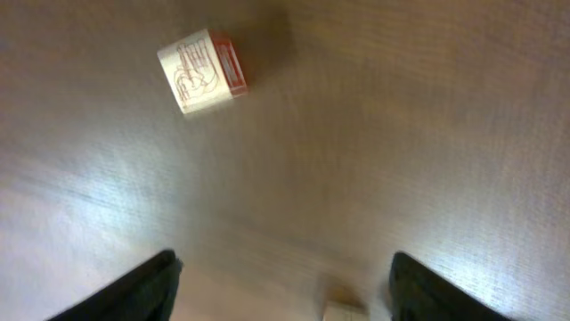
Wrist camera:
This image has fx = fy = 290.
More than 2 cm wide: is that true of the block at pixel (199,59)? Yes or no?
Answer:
Yes.
